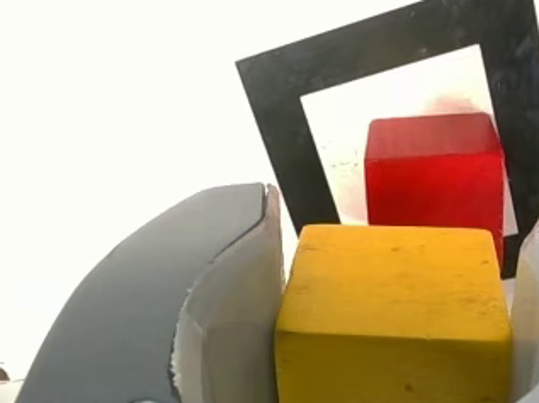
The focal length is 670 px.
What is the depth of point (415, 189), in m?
0.191
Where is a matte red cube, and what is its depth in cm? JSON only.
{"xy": [436, 167], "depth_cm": 18.7}
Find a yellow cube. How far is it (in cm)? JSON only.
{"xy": [393, 342], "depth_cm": 10.6}
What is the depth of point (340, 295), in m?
0.114
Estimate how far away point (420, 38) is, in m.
0.214
